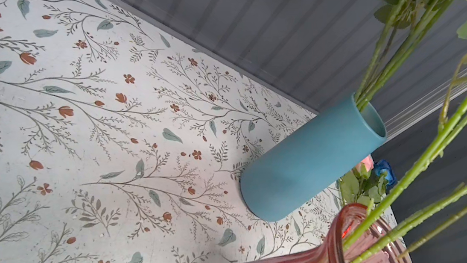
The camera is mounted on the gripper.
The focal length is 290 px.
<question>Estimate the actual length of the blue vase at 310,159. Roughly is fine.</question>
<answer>22 cm.</answer>
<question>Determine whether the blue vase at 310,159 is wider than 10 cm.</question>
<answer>No.</answer>
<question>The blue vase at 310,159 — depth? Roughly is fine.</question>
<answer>37 cm.</answer>
